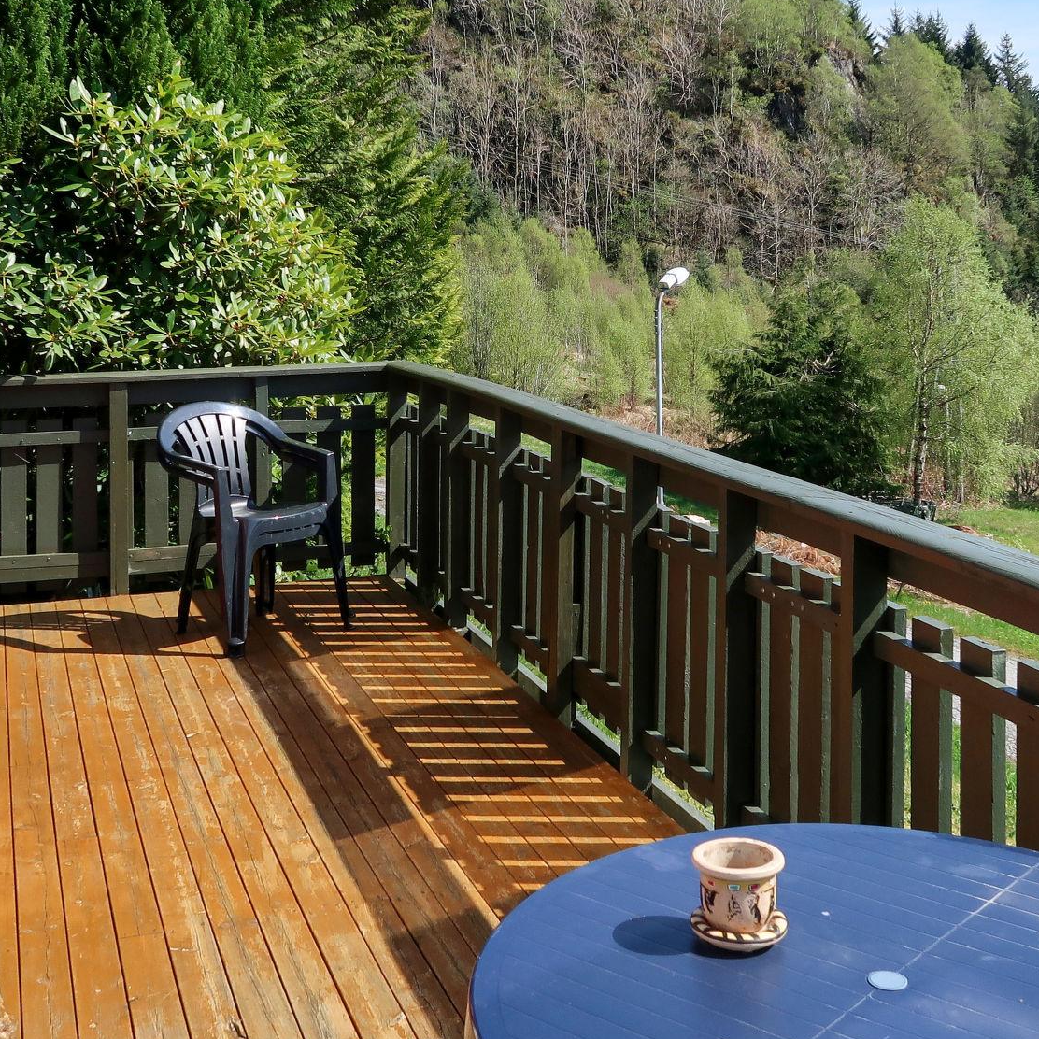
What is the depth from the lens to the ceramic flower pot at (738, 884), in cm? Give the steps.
Edges: (738, 836), (739, 933)
Actual span across the view ≈ 9.8 cm
Apparent span = √((739 − 738)² + (933 − 836)²) = 97 px
Focal length ≈ 1410 px
Depth = focal length × actual span / apparent span = 1410 × 9.8 / 97 = 142.5 cm
